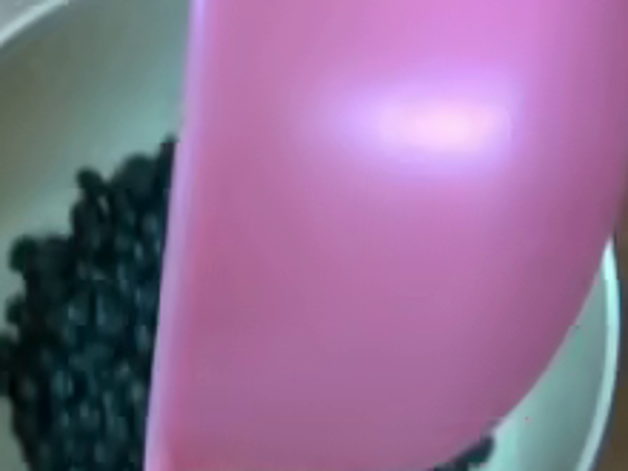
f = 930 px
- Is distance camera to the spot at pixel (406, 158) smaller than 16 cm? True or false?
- true
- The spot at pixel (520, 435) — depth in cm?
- I'd estimate 22 cm.
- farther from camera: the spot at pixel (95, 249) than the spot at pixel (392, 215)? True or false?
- true
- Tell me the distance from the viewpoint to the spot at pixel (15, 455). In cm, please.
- That's 24 cm.
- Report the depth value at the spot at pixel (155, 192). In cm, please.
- It's roughly 26 cm from the lens.
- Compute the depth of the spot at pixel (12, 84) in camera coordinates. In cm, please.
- It's 23 cm away.
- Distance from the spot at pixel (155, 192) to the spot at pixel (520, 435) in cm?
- roughly 12 cm
